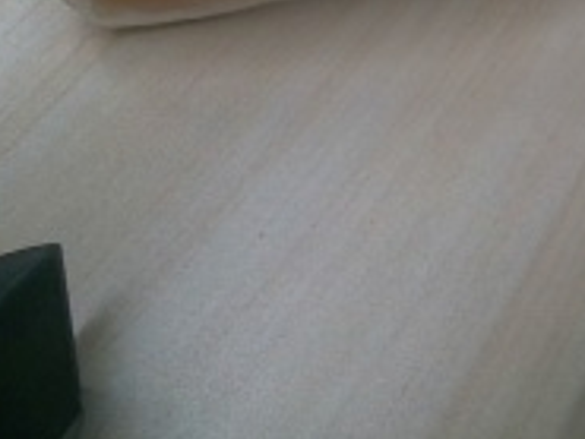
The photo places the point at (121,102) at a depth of 122 millimeters.
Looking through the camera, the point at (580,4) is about 127 millimeters away.
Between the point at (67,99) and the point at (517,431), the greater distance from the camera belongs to the point at (67,99).
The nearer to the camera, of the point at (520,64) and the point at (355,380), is the point at (355,380).
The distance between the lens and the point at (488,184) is 111 millimeters.
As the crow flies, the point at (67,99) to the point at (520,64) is 80 millimeters.
